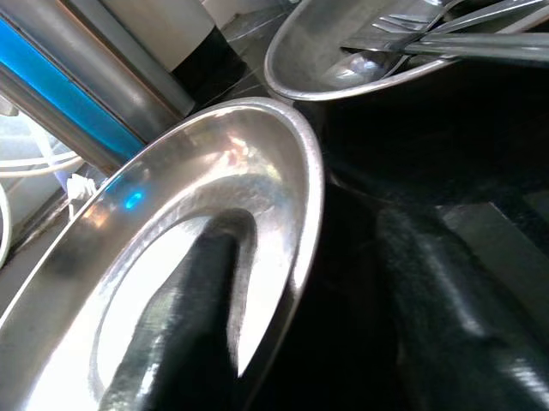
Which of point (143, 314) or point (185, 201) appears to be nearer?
point (143, 314)

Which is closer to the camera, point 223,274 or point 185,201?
point 223,274

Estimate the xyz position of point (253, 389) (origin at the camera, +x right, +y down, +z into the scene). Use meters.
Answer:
(-0.004, 0.039, 0.069)

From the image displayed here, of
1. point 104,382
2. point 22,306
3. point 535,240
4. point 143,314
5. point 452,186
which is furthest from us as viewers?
point 22,306

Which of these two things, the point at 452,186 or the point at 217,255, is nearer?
the point at 217,255

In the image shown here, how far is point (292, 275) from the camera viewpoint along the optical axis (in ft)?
0.271

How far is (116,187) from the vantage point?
0.225m

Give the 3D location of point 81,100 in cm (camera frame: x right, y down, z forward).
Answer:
(-14.4, -7.5, 25.8)

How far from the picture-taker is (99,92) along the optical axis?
0.852 feet

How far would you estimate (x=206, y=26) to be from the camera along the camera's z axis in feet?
1.256

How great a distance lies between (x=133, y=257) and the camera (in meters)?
0.211

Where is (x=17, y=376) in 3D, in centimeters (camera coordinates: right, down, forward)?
(-13.2, 9.2, 17.7)

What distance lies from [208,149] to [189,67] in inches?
8.19

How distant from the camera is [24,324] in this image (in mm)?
192

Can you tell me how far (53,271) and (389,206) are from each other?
201 millimetres

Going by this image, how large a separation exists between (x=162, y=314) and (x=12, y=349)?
0.181 meters

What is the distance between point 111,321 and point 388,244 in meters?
0.165

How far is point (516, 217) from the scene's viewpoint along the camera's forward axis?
3.78 inches

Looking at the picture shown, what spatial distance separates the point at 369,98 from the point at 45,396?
0.207m

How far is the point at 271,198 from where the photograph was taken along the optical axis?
15.7 centimetres

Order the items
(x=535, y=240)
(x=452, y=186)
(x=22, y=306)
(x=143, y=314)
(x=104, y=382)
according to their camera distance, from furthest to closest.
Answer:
(x=22, y=306)
(x=104, y=382)
(x=452, y=186)
(x=535, y=240)
(x=143, y=314)

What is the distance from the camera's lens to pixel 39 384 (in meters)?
0.178
